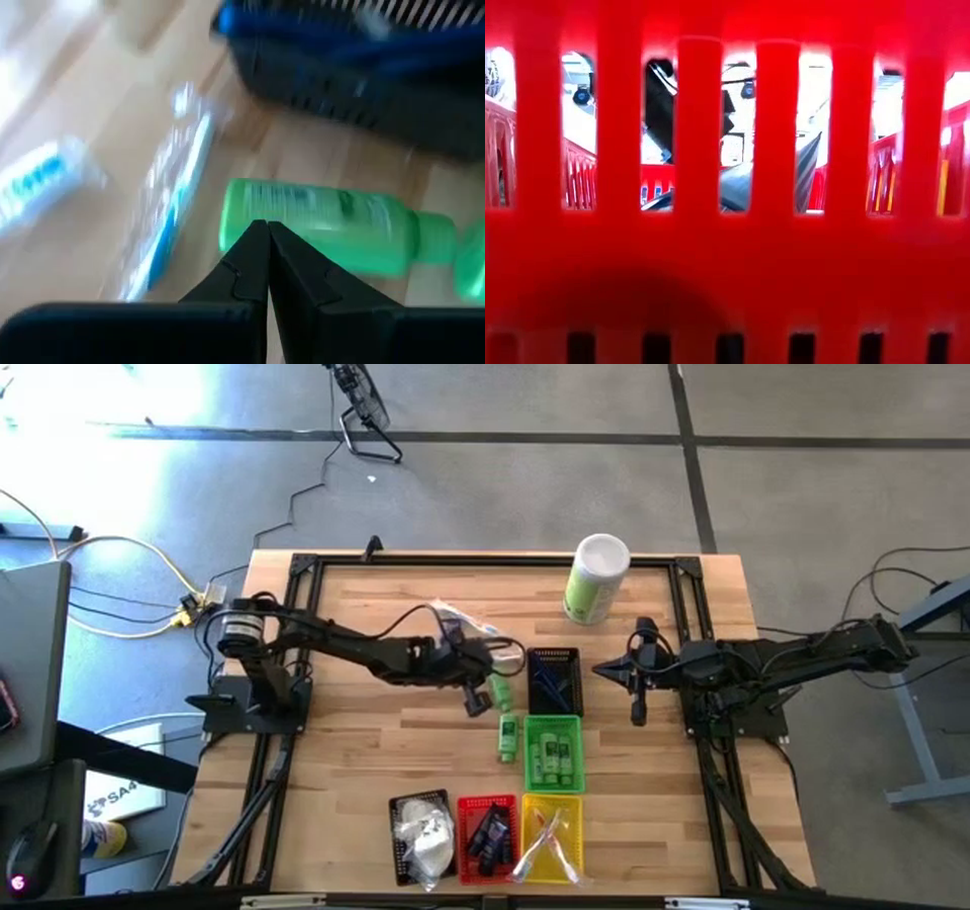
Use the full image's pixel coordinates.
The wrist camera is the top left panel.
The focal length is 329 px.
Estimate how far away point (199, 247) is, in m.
0.159
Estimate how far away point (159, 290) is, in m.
0.151
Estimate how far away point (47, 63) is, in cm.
20.9
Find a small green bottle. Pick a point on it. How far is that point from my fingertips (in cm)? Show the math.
Where the fingertips would meet: pixel (267, 242), depth ≈ 11.0 cm
Small green bottle: pixel (315, 228), depth ≈ 13.6 cm
Ahead = object depth - fingertip depth = 13.6 - 11.0 = 2.6 cm
Right of the fingertips ≈ 2.3 cm
Down from the fingertips ≈ -0.1 cm
Distance = √(ahead² + right² + down²) = √(2.6² + 2.3² + (-0.1)²) = 3.5 cm
